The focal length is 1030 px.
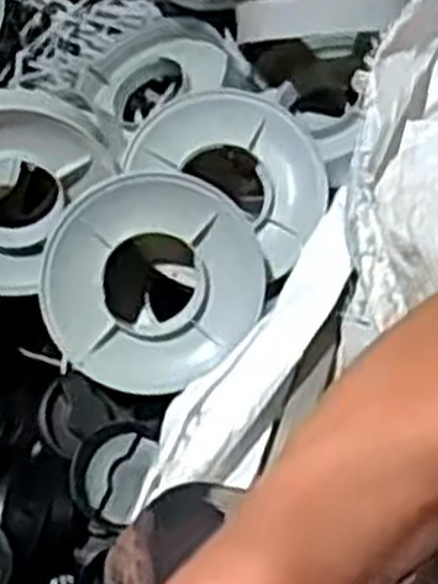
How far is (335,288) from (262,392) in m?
0.098

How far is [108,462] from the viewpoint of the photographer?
2.487 ft

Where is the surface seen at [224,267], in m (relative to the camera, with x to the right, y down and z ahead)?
(0.003, -0.018, 0.750)

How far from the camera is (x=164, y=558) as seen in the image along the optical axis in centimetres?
53.7

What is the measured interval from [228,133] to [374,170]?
155 mm

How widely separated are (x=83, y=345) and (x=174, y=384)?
71mm

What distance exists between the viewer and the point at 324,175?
833 millimetres

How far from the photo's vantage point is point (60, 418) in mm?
777

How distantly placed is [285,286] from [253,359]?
0.206ft

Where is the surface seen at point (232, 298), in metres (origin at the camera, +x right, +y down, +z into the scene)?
(0.009, 0.004, 0.756)

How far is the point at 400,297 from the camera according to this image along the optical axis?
69.4 cm

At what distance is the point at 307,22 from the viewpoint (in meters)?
0.851

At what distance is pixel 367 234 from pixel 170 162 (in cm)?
18.9

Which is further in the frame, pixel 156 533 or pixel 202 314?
pixel 202 314

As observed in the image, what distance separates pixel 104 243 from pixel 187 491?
212mm

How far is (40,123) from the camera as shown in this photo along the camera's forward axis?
726 millimetres

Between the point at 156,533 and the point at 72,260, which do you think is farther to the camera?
the point at 72,260

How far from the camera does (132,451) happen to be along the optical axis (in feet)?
2.495

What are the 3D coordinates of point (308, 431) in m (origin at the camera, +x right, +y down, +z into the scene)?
(0.031, 0.048, 0.367)

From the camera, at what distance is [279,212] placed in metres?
0.798
